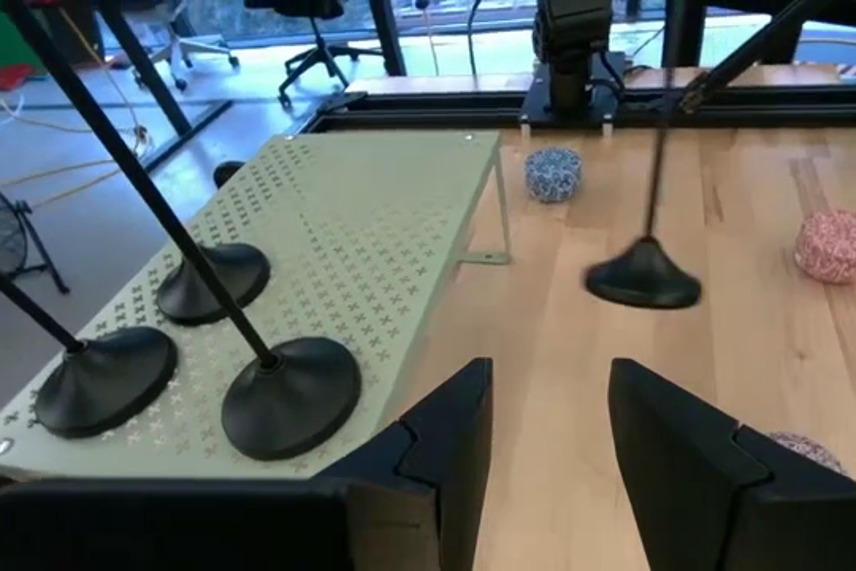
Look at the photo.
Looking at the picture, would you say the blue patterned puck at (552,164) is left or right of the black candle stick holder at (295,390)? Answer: Right.
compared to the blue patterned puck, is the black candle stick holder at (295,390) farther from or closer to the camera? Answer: Closer.
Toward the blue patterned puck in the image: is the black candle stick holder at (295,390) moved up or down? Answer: Up.
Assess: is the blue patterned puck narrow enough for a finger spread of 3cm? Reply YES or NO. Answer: NO.
